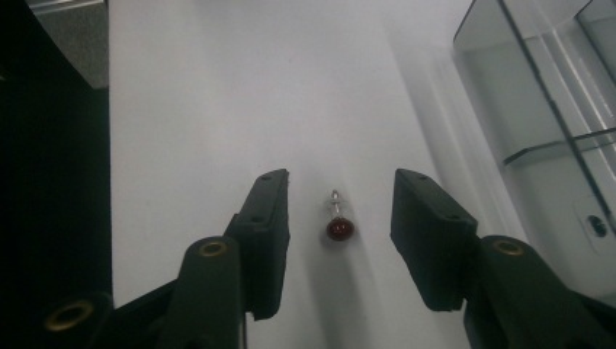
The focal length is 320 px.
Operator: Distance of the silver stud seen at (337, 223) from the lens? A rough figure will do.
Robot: Roughly 0.12 m from the viewpoint.
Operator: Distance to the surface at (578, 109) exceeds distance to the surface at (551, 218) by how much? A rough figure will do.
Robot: It's 0.03 m deeper.
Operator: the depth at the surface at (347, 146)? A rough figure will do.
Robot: It's about 0.14 m away.
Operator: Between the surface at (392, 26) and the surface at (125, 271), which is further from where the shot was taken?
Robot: The surface at (392, 26), I'd say.
